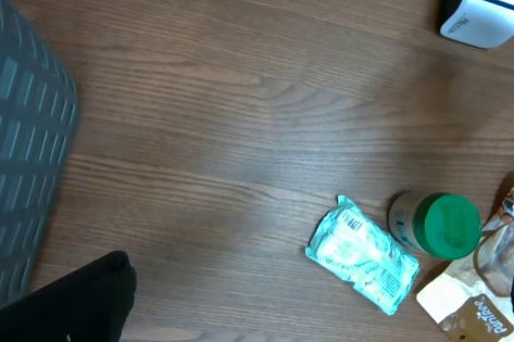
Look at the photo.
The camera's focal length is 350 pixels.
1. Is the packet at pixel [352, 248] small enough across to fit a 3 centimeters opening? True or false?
False.
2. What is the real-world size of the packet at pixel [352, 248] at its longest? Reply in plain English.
It measures roughly 12.2 centimeters.
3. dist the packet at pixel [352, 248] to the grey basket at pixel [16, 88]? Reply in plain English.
Close to 32.9 centimeters.
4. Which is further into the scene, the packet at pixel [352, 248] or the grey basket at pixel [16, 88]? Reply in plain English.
Probably the packet.
